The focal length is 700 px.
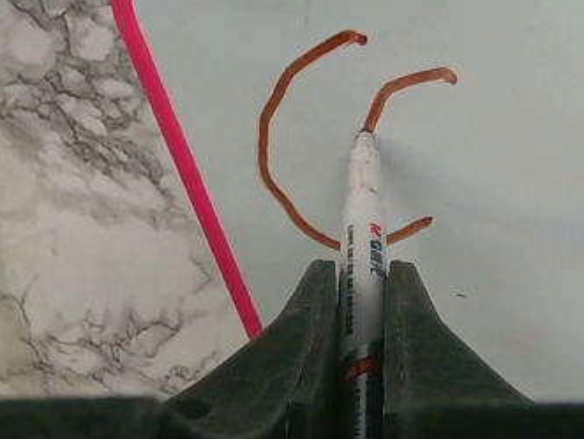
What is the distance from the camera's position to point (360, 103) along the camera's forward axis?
180 mm

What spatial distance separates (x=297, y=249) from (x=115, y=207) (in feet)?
0.68

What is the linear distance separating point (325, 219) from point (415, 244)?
2.6 cm

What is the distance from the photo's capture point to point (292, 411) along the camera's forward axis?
0.07m

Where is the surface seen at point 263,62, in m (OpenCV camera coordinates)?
(-0.007, -0.041, 0.181)

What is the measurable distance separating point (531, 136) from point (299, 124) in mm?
62

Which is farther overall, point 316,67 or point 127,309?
point 127,309

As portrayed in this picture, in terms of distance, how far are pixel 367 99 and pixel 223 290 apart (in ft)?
0.65

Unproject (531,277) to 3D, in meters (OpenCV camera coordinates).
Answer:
(0.068, 0.017, 0.191)

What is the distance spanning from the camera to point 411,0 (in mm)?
165

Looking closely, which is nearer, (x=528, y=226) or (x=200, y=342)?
(x=528, y=226)

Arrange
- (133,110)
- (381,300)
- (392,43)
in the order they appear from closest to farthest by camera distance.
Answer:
(381,300) → (392,43) → (133,110)

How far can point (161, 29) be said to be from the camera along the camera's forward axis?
0.18 meters

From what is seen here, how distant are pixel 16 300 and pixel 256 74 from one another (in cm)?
27.0

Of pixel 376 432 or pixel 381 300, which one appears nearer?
pixel 376 432

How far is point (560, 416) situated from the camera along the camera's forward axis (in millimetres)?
34

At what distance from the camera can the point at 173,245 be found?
1.217 feet

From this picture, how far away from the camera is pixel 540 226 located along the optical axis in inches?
7.25

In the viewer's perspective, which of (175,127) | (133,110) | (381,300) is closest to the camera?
(381,300)

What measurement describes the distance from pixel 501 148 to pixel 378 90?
0.118ft

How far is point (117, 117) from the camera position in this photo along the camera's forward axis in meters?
0.40

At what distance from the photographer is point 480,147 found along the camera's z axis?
178mm

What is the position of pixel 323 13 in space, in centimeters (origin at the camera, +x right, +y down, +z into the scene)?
(0.8, -5.1, 17.2)
